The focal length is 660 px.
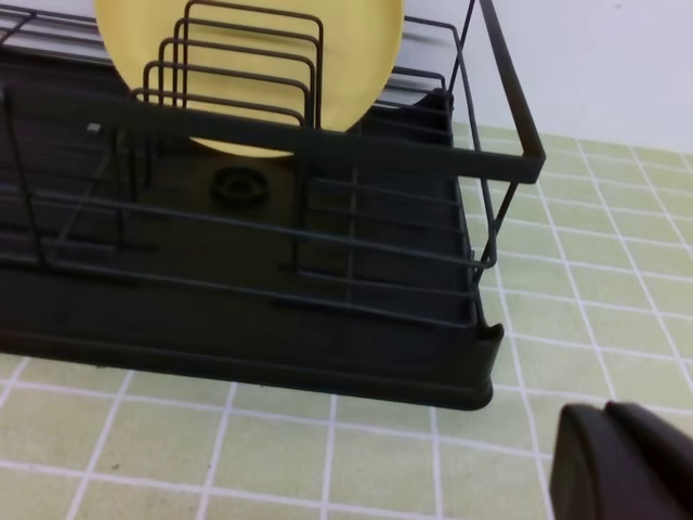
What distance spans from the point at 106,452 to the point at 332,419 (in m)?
0.10

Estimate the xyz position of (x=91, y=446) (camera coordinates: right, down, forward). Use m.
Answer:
(-0.101, 0.069, 0.274)

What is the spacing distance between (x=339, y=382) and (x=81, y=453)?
116 millimetres

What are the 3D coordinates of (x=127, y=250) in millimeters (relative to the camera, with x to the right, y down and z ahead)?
(-112, -15, 357)

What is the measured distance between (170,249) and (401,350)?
0.14 meters

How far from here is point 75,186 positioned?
39.7 cm

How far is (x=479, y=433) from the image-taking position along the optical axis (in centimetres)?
31.1

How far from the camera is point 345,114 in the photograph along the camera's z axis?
45.5cm

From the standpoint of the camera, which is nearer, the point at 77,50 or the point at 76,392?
the point at 76,392

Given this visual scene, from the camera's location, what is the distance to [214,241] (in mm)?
375

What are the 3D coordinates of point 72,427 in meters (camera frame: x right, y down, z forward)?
(-0.111, 0.062, 0.280)

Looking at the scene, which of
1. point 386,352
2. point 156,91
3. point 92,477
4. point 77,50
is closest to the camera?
point 92,477

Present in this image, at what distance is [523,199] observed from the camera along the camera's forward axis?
482 mm

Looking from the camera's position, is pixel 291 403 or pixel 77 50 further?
pixel 77 50

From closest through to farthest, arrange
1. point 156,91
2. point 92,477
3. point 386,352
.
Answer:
point 92,477
point 386,352
point 156,91

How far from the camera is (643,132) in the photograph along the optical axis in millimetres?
570

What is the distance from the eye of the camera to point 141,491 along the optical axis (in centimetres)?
26.3

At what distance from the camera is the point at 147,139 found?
1.454 feet

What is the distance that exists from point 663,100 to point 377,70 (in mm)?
268

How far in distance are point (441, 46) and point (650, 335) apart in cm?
27.3

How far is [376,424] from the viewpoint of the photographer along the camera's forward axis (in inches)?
12.02

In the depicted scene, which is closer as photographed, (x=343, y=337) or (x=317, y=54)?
(x=343, y=337)

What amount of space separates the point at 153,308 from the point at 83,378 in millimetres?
48
